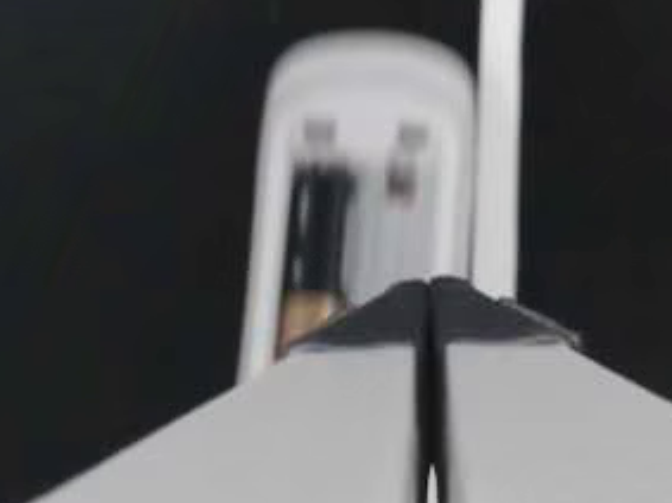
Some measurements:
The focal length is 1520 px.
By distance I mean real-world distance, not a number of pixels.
<question>The spot at pixel (34, 200) to the spot at pixel (122, 32), how far?</question>
<answer>5cm</answer>
<question>Next, the distance between the spot at pixel (129, 115) and the spot at pixel (143, 17).</question>
<answer>3cm</answer>
<question>Measure how far the spot at pixel (590, 236) and the spot at pixel (452, 179) are from each other.</question>
<answer>3cm</answer>
<question>camera to the spot at pixel (143, 17) distance pls</question>
<answer>36cm</answer>
<question>the spot at pixel (34, 200) further than 68cm from cam
Write 1 for yes and 0 for no.</question>
<answer>0</answer>
<question>depth from camera for the spot at pixel (632, 43)</question>
<answer>35cm</answer>
<question>Please tell me the depth of the spot at pixel (452, 179) as seen from the camera.</question>
<answer>31cm</answer>
